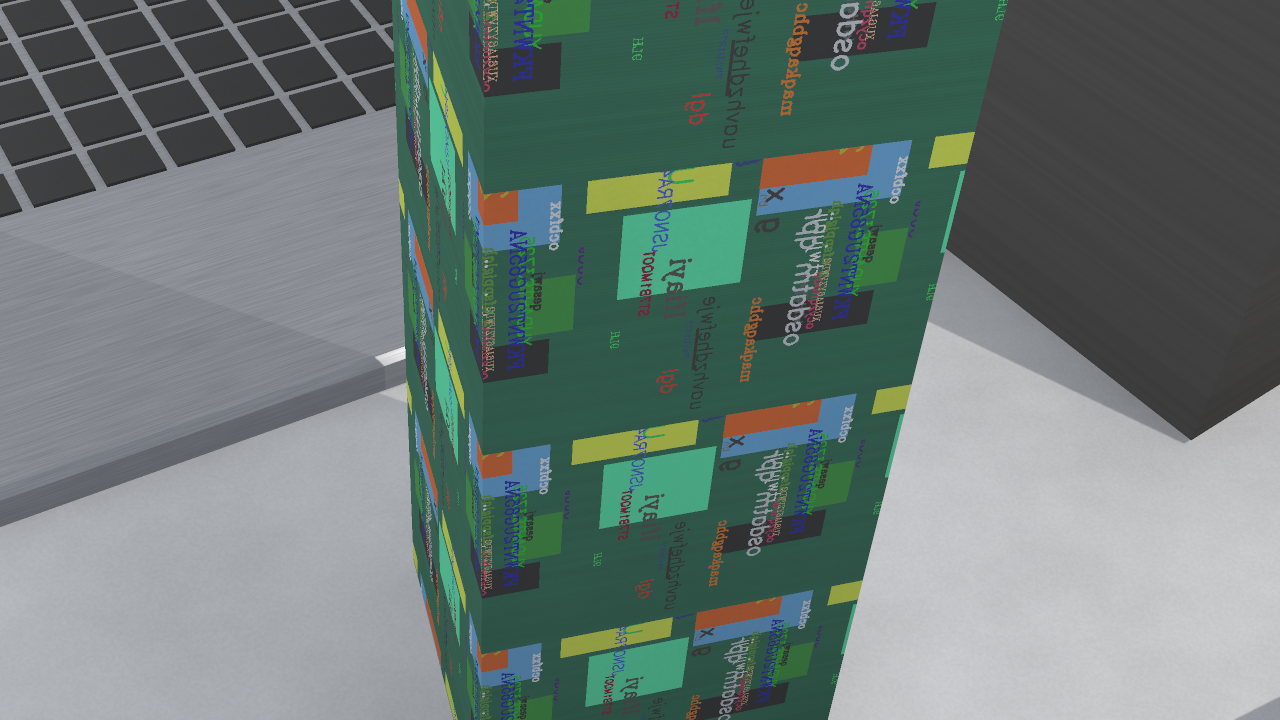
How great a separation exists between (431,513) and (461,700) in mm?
37

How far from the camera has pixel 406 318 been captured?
0.33 metres

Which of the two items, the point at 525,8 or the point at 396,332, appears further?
the point at 396,332

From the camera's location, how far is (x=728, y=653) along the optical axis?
0.32 meters

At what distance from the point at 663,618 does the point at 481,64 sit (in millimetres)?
124

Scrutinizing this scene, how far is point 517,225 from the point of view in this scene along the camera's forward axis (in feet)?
0.75

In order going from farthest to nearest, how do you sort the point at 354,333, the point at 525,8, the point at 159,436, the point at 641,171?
the point at 354,333, the point at 159,436, the point at 641,171, the point at 525,8

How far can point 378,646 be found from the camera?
36.4 cm

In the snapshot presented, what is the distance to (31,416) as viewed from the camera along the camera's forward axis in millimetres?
388

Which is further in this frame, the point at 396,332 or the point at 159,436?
the point at 396,332

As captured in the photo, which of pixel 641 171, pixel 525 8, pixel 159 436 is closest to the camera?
pixel 525 8

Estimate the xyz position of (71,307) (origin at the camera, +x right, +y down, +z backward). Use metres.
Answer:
(-0.137, -0.013, -0.414)

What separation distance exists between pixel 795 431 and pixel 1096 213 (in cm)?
17.1

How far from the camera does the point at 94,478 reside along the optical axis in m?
0.38

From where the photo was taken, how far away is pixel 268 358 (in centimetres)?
40.6

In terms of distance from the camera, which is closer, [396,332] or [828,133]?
[828,133]

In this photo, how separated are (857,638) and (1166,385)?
4.27 inches

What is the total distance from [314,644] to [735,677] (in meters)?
0.10

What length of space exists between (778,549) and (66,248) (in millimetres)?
221

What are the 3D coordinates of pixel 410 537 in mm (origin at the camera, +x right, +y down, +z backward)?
(-51, 40, -385)

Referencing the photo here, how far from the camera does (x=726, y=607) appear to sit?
0.30m

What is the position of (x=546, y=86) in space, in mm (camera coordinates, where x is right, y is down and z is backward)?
(-12, -34, -215)

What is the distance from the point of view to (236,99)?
0.48 metres
